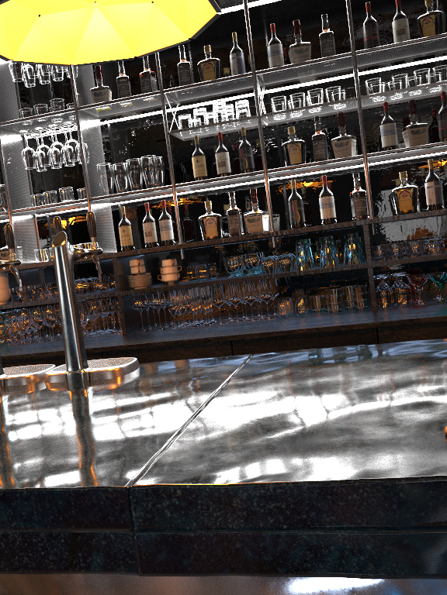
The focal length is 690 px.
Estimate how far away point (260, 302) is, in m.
4.157
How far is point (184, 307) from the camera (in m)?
4.193
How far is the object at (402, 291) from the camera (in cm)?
388.3
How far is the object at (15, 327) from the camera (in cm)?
452.5
